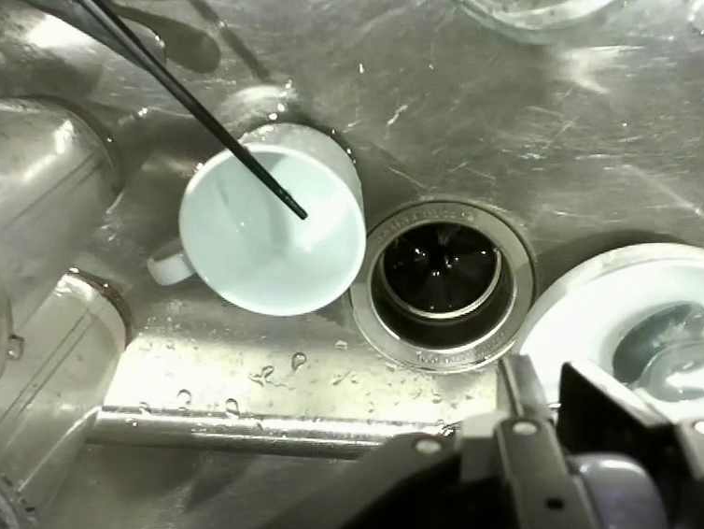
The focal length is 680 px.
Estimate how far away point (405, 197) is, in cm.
39.5
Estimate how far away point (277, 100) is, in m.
0.364
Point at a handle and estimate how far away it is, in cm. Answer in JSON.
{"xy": [171, 269], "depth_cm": 34.2}
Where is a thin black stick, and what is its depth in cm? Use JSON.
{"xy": [120, 34], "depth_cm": 27.6}
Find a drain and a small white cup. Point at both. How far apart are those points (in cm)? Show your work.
Drain: pixel (444, 283), depth ≈ 45.0 cm
Small white cup: pixel (278, 263), depth ≈ 33.9 cm
Gap in the image plane ≈ 8.4 cm
Depth gap = 45.0 − 33.9 = 11.1 cm
Straight-line distance = √(gap in the image plane² + depth gap²) = √(8.4² + 11.1²) = 13.9 cm
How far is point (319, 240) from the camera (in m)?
0.333
